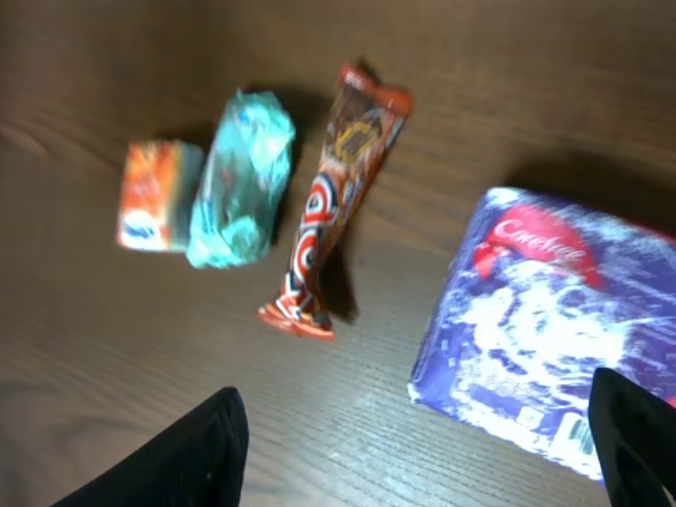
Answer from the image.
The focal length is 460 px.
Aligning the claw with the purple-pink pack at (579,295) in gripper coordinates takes 7.9 centimetres to the right and 3.3 centimetres down.
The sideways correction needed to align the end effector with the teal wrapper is 10.0 centimetres to the left.
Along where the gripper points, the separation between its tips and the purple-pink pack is 10.9 centimetres.
